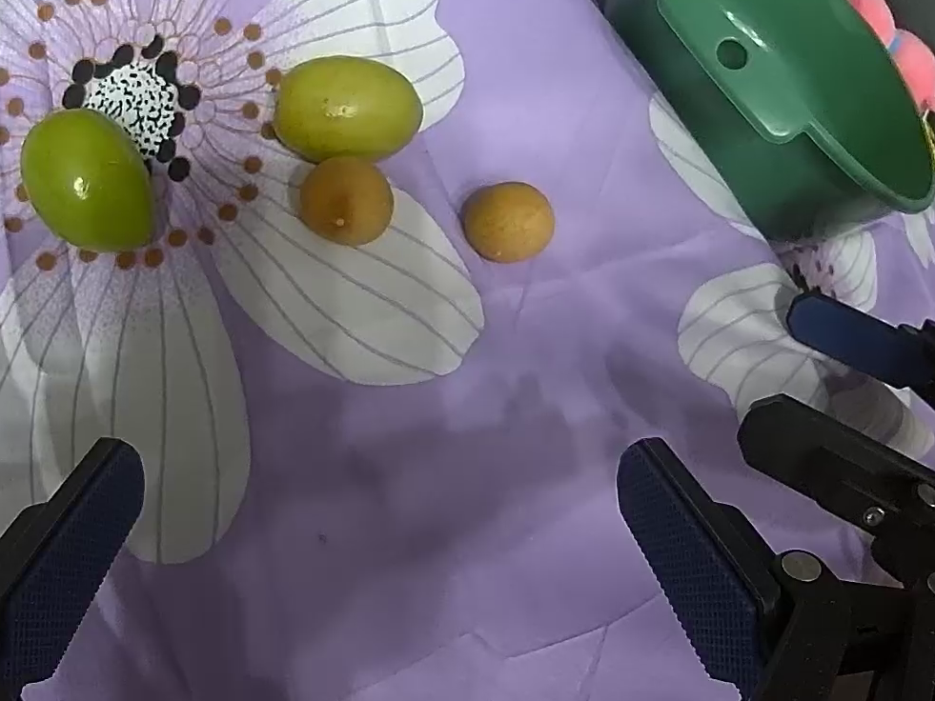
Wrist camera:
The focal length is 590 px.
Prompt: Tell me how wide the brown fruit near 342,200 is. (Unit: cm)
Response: It measures about 2.6 centimetres.

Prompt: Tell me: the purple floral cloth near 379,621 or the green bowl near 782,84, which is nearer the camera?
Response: Looks like the purple floral cloth.

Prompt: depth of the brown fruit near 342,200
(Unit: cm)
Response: The camera is 16.1 centimetres from the brown fruit near 342,200.

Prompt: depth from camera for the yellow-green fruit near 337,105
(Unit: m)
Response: The camera is 0.165 metres from the yellow-green fruit near 337,105.

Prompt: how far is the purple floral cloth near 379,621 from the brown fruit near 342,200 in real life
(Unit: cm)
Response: Roughly 11.2 centimetres.

